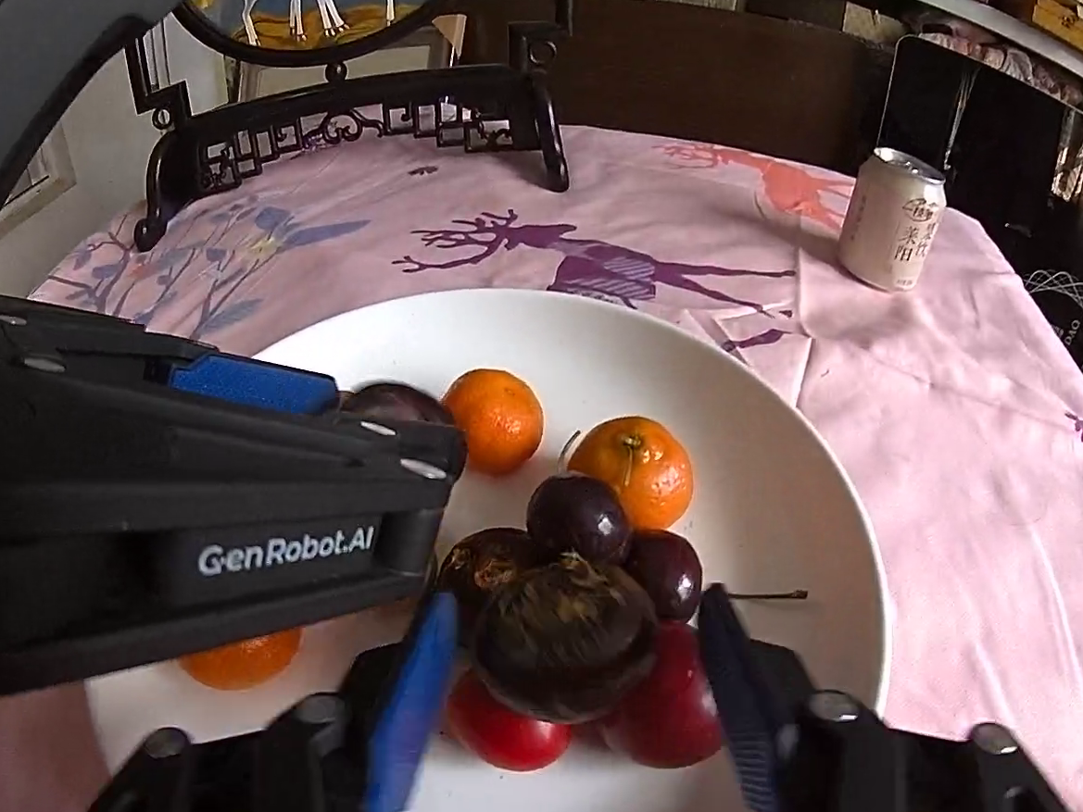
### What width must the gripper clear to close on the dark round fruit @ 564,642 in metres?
0.038 m

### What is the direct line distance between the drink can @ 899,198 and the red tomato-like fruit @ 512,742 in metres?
0.360 m

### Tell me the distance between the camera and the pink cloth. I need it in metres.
0.220 m

